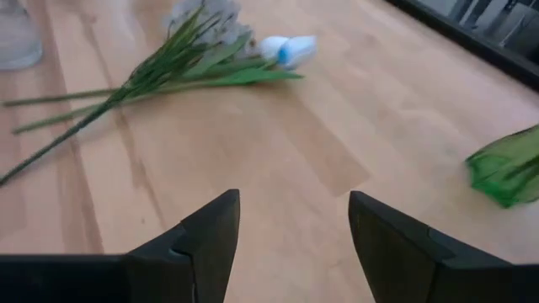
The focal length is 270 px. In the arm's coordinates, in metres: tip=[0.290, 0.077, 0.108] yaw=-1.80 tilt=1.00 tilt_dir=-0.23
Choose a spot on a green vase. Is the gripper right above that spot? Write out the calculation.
Green vase: at (502, 165)
Spot straight below the gripper: (283, 273)
Error right in the image ~ 0.201 m
Error up in the image ~ 0.089 m
Image right, in the arm's axes = (cos(yaw), sin(yaw)) = (cos(-1.80), sin(-1.80)) = (-0.227, -0.974)
Image up, in the arm's axes = (-sin(yaw), cos(yaw)) = (0.974, -0.227)
Move = error right * image right + error up * image up = 0.201 * (-0.227, -0.974) + 0.089 * (0.974, -0.227) = (0.041, -0.216) m
Goal = tip + move = (0.290, 0.077) + (0.041, -0.216) = (0.331, -0.139) m
Distance to move = sqrt(0.041**2 + (-0.216)**2) = 0.220 m
Lined up (within 0.02 m)? 0.220 >= 0.02, so no
